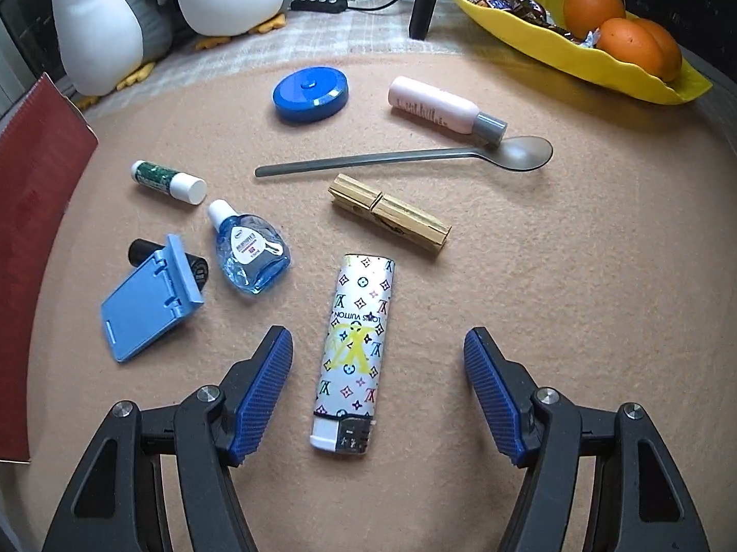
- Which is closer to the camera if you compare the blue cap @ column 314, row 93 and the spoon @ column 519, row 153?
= spoon
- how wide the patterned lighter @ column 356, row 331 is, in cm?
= 2.3
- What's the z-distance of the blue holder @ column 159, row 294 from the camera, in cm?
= 12.3
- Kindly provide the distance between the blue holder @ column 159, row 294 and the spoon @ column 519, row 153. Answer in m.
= 0.196
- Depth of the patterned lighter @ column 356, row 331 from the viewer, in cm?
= 11.9
